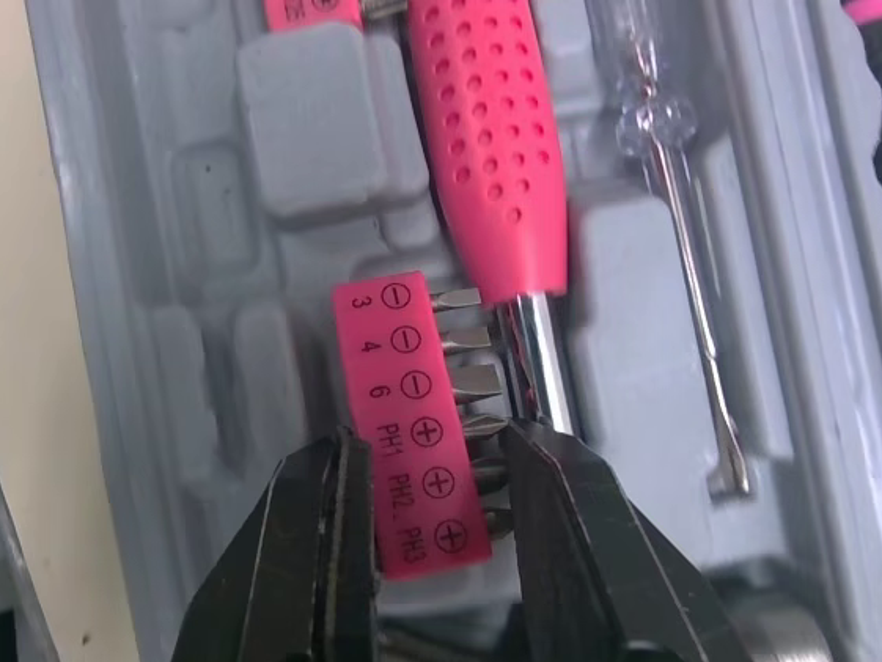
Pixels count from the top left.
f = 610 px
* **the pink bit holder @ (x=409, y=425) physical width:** 1.5 centimeters
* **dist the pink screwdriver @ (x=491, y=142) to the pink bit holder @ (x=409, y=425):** 4.8 centimeters
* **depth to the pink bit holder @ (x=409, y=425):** 9.3 centimeters
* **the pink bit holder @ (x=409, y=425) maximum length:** 4.6 centimeters
